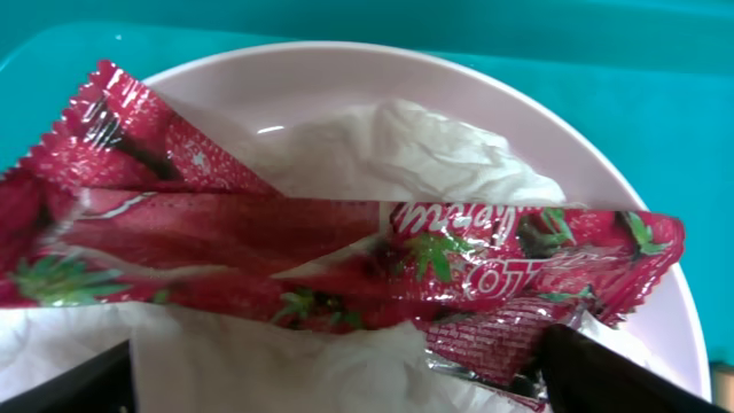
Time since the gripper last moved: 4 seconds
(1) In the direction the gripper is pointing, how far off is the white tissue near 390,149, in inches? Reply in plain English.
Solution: 0.9in more.
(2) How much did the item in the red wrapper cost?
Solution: The photo can't tell us what it cost.
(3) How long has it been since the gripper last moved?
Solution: It has been 4 seconds since the gripper last moved.
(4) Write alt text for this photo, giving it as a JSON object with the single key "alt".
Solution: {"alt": "A shiny red wrapper with strawberry pictures and crumpled white tissue on a pale round dish, set on a teal surface"}
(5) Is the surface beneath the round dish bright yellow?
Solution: No, it is not yellow but teal.
